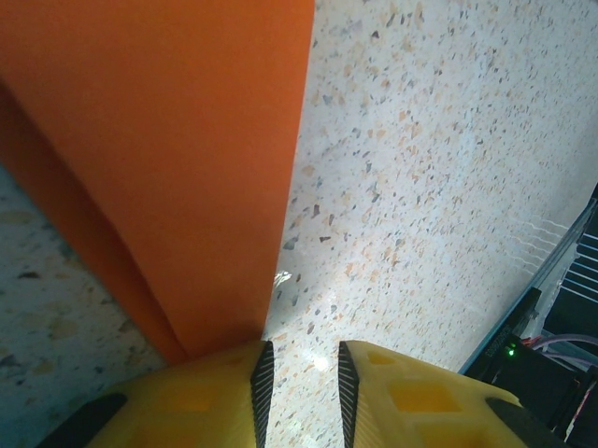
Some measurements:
Question: What distance is the paper at <168, 140> from the camera at?
(A) 5.4cm (B) 2.5cm
Answer: (A)

Question: I want to know how far pixel <336, 155> is from the camera.
(A) 5.3cm (B) 3.3cm (C) 8.5cm
Answer: (C)

Question: Ranking pixel <223, 136> and pixel <520, 149> by distance from the camera, which comes out farther?
(A) pixel <520, 149> (B) pixel <223, 136>
Answer: (A)

Question: how about pixel <221, 161>, is it farther than 3cm from the camera
(A) No (B) Yes
Answer: (B)

Question: Give me the range from the camera to pixel <391, 161>.
(A) 14.5cm (B) 10.2cm
Answer: (B)

